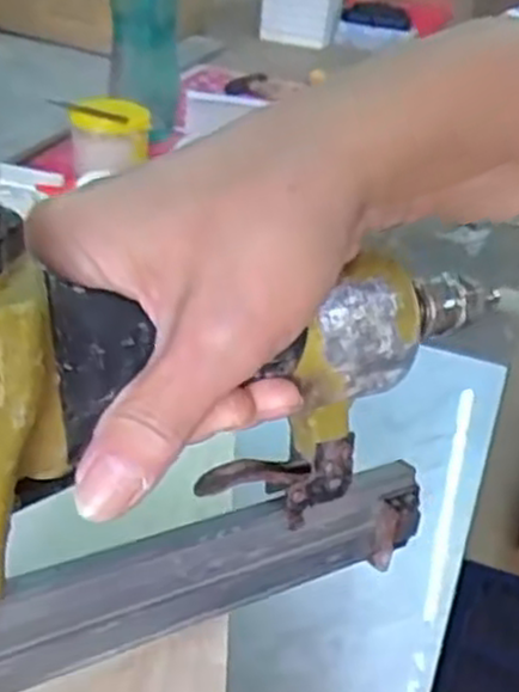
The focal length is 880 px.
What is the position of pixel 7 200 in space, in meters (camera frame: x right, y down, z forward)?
(-0.241, -0.135, 0.867)

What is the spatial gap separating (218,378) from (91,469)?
0.043 meters

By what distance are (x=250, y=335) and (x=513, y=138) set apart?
0.102 metres

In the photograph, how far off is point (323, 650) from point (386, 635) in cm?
3.3

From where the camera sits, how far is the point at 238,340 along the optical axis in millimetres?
224

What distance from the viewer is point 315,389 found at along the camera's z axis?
29.0 cm

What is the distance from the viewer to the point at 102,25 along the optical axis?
126.0cm

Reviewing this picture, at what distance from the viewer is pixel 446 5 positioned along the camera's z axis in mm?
1594

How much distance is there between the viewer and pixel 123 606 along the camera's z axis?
0.280 meters

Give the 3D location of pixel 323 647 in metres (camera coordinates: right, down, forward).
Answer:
(0.030, 0.142, 0.398)

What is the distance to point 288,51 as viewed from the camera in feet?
5.025

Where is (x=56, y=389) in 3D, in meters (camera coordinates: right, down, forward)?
(-0.052, 0.012, 0.226)

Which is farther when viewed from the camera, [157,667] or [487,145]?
[157,667]

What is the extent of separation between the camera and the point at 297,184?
8.95 inches

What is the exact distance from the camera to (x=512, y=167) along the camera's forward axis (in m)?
0.274

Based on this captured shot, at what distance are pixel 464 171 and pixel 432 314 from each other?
0.228 ft

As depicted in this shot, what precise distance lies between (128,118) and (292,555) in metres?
0.679

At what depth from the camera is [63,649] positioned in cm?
26.8

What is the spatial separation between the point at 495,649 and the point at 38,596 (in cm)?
73.4
